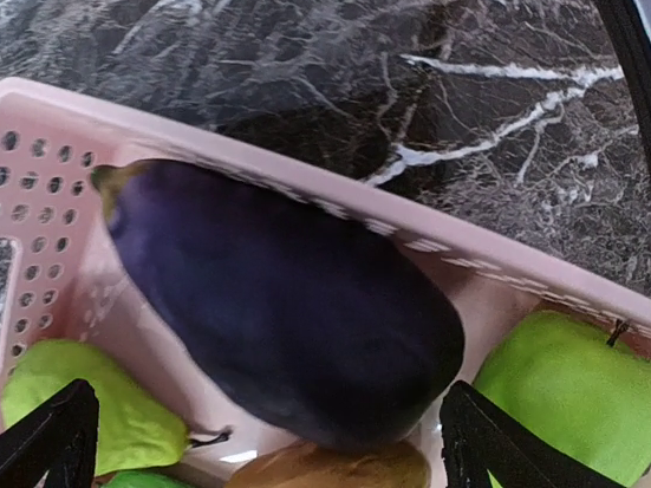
**how much further does the gripper need to advance to be level with the dark purple eggplant at (x=280, y=299)
Options: 3 centimeters | 5 centimeters**
3 centimeters

**My hand camera: how far up or down to the green pear at (x=121, y=408) from my aim?
Options: up by 6 centimeters | down by 6 centimeters**
down by 6 centimeters

**Distance from the end of the fingers to the round green fruit at (x=564, y=377), please.
Options: 16 centimeters | 8 centimeters**
8 centimeters

**how much left or right till im lined up with the green pear at (x=121, y=408)
Options: right by 7 centimeters | left by 7 centimeters**
left by 7 centimeters

**In the robot's wrist image, does the tool tip move up or down to aim at the dark purple eggplant at (x=280, y=299)?
Options: down | up**
up

**At what distance from the camera does the green pear at (x=121, y=408) appear?
Options: 16 centimeters | 10 centimeters | 6 centimeters**
16 centimeters

